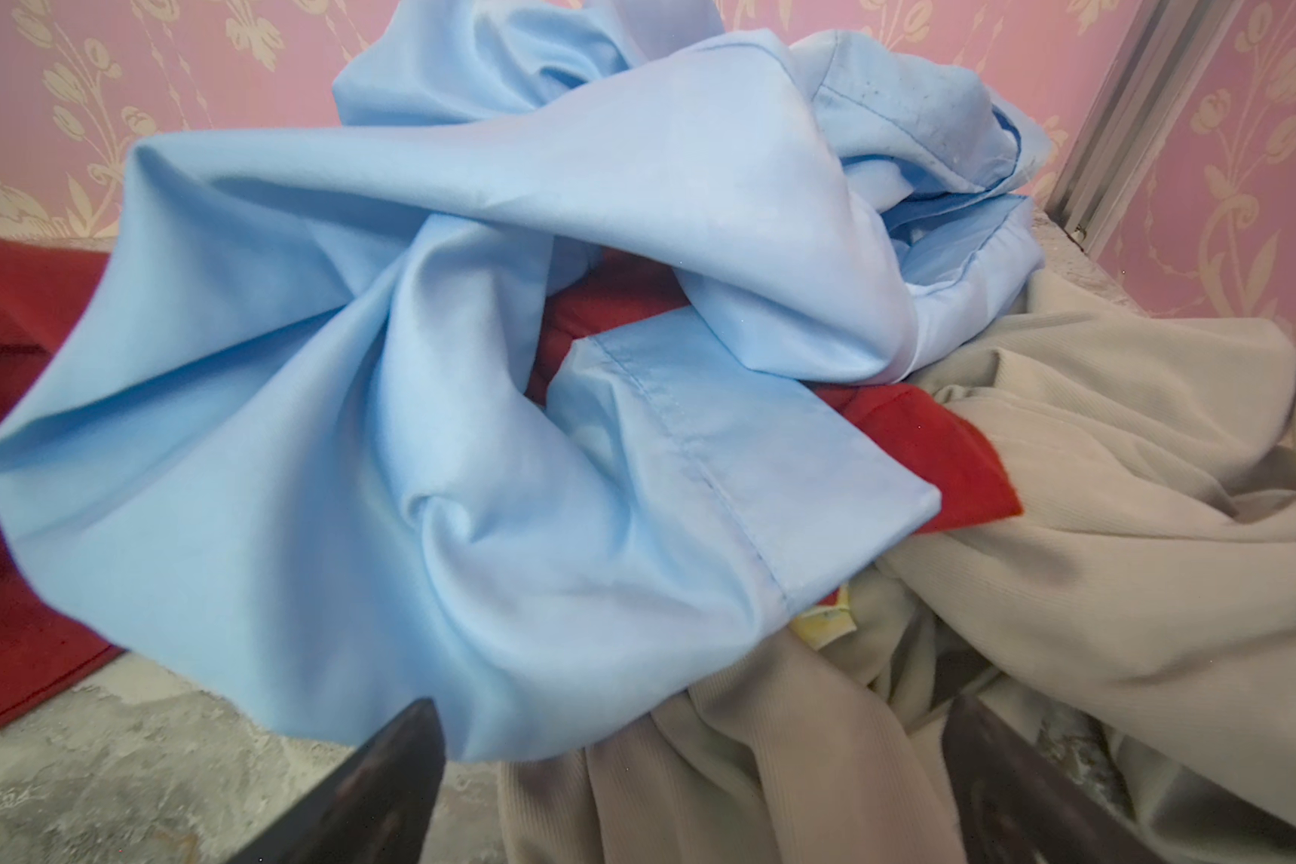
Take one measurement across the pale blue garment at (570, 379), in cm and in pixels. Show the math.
Physical size ≈ 19.2 cm
Edges: (126, 197), (920, 523)
Size in pixels = √((920 − 126)² + (523 − 197)²) = 858 px
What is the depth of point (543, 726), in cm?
11.2
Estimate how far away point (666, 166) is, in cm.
12.0
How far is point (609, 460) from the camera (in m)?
0.144
